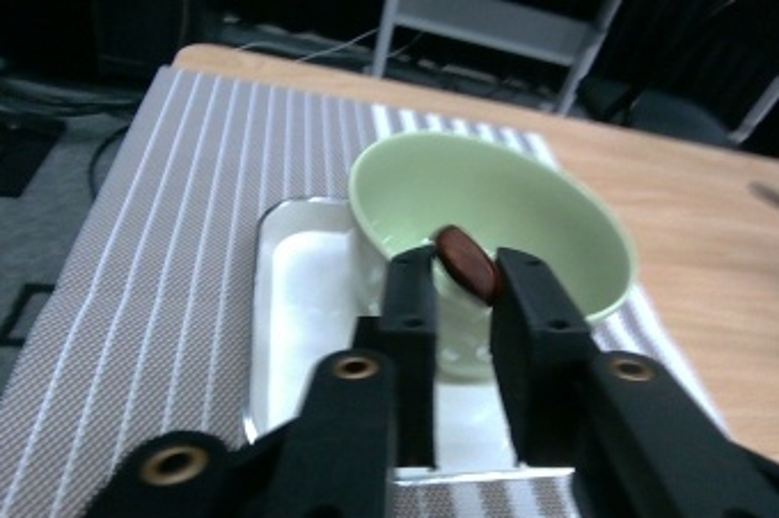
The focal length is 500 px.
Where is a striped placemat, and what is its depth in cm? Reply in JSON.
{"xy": [131, 370], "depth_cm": 18.5}
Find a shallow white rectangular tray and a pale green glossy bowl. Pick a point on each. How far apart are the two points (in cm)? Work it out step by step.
Shallow white rectangular tray: at (308, 310), depth: about 22.6 cm
Pale green glossy bowl: at (431, 177), depth: about 24.1 cm
Gap across the image: about 8.5 cm
Depth gap = 24.1 - 22.6 = 1.5 cm
Total distance = sqrt(gap across the image^2 + depth gap^2) = sqrt(8.5^2 + 1.5^2) = 8.6 cm
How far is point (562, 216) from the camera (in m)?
0.237
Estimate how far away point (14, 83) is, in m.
1.279
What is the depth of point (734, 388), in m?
0.268
